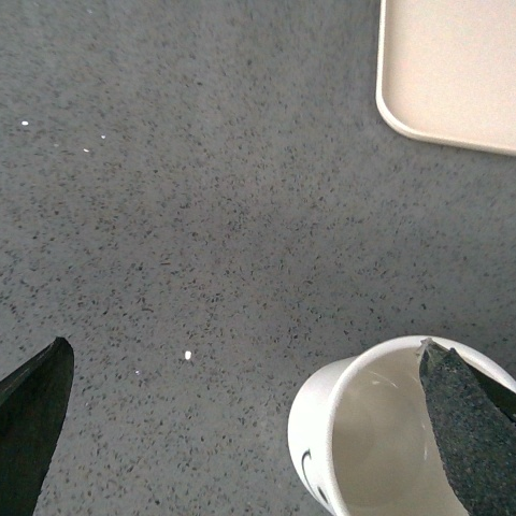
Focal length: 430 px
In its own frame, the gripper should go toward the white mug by 8.2 cm to the right and 14.5 cm down.
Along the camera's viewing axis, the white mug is 24.3 cm out.
